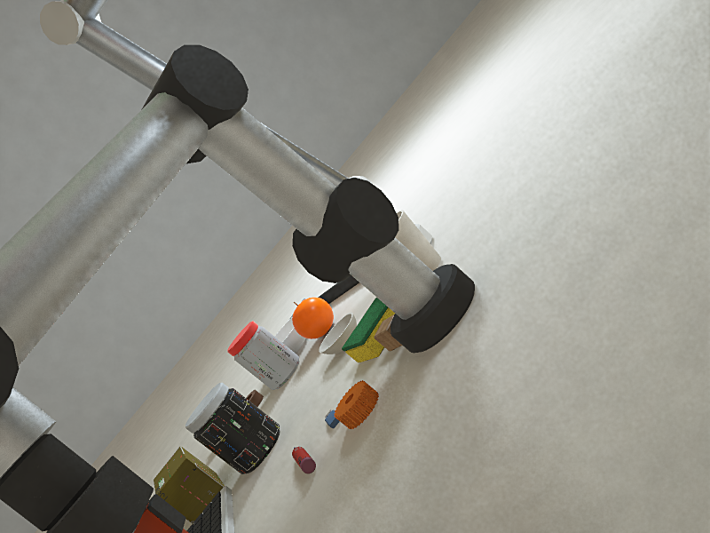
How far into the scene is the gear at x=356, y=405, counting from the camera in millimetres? 712
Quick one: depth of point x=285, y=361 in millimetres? 1144
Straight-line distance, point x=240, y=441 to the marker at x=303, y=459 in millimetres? 205
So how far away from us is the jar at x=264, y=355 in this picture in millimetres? 1132
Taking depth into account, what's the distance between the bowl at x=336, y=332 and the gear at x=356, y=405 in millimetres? 322
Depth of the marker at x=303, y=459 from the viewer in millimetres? 733
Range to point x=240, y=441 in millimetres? 908
